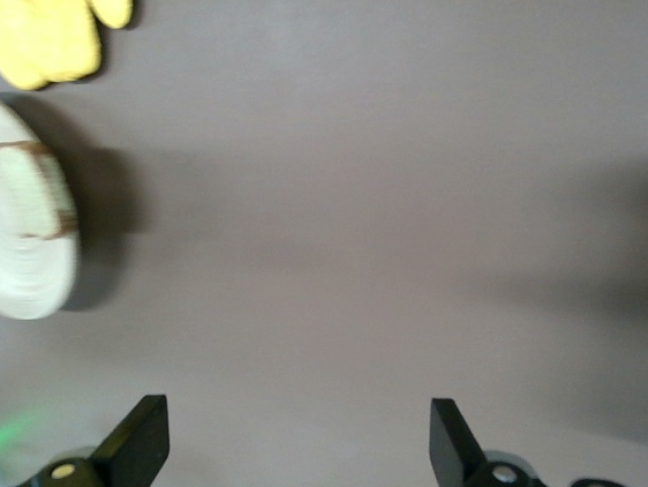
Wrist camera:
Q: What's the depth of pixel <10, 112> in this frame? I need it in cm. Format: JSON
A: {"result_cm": 57}
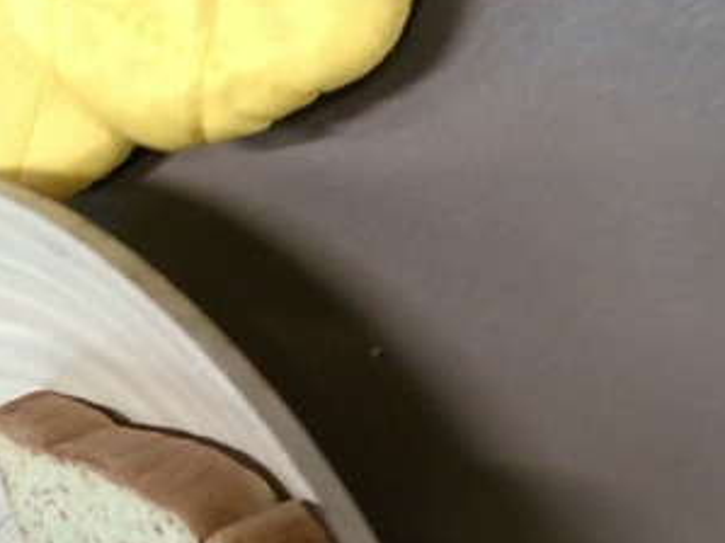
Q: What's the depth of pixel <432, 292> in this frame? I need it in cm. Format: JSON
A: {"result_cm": 19}
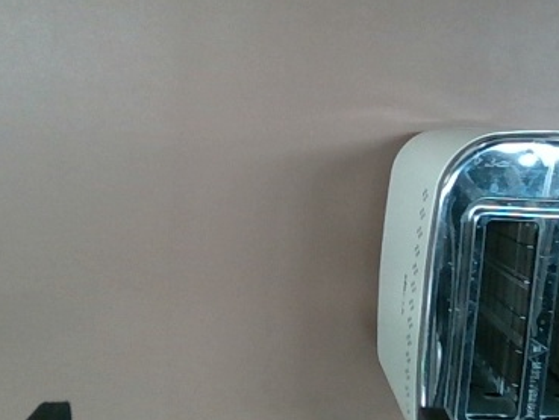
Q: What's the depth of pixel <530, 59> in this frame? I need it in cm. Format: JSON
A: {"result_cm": 54}
